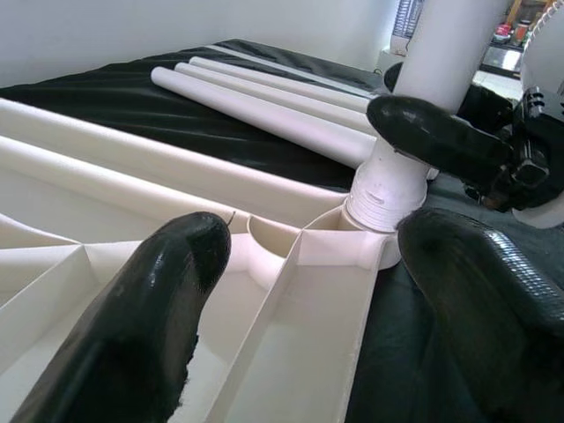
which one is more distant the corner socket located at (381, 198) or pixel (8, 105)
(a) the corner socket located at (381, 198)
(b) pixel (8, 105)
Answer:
(b)
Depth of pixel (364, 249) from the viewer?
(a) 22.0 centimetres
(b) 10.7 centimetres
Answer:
(a)
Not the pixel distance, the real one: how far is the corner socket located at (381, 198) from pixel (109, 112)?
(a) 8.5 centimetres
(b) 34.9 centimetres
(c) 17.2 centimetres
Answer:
(b)
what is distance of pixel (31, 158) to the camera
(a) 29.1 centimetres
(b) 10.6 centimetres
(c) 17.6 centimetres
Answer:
(a)
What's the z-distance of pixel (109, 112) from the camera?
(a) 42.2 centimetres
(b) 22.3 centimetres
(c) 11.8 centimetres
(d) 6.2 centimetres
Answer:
(a)
